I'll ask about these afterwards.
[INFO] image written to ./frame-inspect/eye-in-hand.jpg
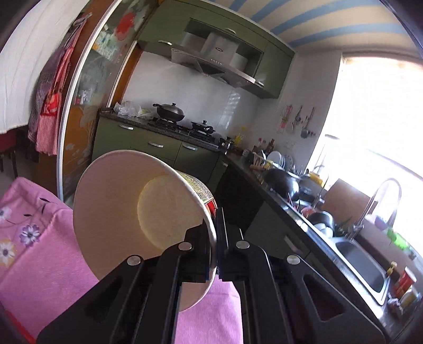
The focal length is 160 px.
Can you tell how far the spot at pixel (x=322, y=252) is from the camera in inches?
16.8 inches
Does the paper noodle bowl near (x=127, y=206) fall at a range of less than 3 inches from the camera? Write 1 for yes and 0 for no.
0
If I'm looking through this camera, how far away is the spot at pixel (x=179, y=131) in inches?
62.3 inches
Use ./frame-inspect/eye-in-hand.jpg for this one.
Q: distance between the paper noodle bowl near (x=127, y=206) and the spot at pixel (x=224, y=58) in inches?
74.9 inches
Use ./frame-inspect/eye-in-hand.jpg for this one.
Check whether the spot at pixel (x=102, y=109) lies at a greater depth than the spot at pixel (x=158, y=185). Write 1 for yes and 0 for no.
1
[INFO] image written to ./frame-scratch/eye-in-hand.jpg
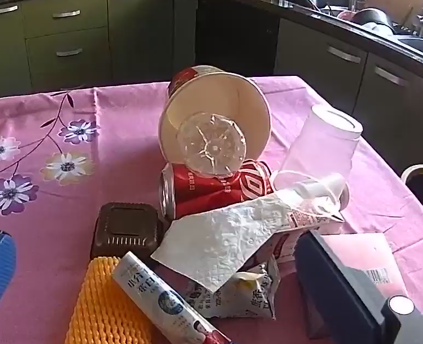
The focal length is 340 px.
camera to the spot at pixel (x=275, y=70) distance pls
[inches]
49.9 inches
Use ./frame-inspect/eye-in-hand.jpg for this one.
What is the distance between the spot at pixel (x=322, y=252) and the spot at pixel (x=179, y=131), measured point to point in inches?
60.0 inches
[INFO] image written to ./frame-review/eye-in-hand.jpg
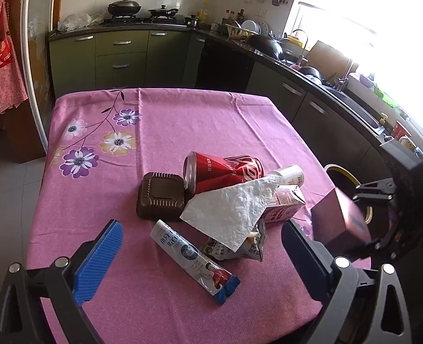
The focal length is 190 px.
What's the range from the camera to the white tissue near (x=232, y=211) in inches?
9.0 inches
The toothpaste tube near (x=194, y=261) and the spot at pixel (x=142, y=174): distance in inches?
6.5 inches
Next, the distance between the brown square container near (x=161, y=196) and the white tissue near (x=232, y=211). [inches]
3.6 inches
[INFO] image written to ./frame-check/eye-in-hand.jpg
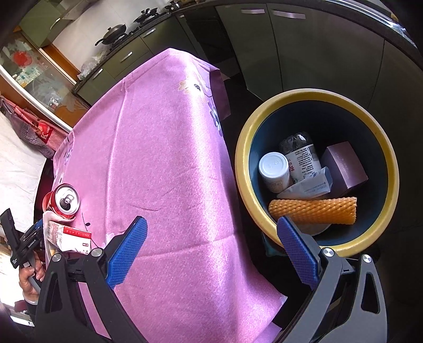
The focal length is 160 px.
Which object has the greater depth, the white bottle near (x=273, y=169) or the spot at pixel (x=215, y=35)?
The spot at pixel (x=215, y=35)
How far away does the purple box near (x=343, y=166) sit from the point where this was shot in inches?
7.5 inches
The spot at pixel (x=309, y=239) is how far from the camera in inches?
3.1 inches
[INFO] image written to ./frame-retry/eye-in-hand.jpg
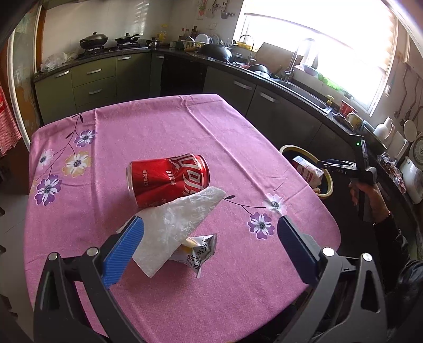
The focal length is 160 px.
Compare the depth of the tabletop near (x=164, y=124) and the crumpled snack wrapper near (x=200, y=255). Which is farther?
The tabletop
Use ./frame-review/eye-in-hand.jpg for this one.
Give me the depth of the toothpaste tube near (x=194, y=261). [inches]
7.9 inches
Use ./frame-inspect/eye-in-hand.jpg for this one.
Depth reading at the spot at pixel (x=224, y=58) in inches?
58.4 inches
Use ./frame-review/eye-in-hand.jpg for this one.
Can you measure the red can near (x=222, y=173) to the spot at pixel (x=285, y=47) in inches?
62.4 inches
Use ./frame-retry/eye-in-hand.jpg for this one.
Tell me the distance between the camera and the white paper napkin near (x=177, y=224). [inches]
6.6 inches
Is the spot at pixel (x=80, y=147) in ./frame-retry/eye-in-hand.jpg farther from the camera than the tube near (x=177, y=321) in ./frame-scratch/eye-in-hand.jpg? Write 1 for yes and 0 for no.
1
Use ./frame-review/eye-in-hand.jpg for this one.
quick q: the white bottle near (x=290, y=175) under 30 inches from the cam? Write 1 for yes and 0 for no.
1
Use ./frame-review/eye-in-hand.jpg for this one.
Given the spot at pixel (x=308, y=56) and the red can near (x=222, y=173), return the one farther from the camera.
The spot at pixel (x=308, y=56)
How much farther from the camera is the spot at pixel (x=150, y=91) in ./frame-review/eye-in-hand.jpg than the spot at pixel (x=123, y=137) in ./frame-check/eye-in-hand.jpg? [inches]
8.0 inches
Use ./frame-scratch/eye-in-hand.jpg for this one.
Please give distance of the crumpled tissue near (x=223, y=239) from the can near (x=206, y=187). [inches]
2.4 inches
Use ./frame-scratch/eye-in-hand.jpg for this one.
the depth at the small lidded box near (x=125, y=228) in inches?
12.1 inches
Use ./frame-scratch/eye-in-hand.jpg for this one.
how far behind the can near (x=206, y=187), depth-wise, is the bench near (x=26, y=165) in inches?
3.2 inches
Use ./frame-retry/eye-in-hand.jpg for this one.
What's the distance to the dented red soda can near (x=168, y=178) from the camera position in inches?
7.8 inches
